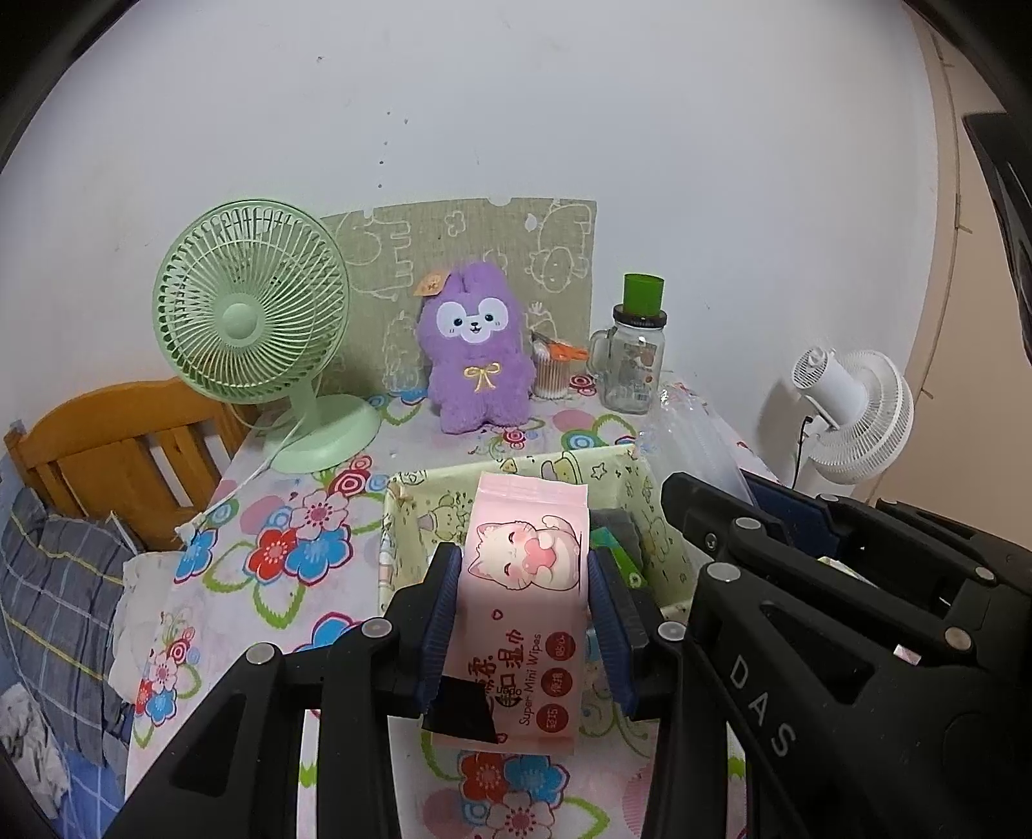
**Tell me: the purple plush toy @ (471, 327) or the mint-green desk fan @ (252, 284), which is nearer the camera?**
Between the purple plush toy @ (471, 327) and the mint-green desk fan @ (252, 284), the one closer to the camera is the mint-green desk fan.

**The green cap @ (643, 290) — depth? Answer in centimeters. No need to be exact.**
The camera is separated from the green cap @ (643, 290) by 45 cm.

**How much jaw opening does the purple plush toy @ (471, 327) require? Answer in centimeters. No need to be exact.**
The physical width of the purple plush toy @ (471, 327) comes out to 12 cm.

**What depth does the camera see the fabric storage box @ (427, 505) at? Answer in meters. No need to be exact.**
From the lens, the fabric storage box @ (427, 505) is about 0.29 m away.

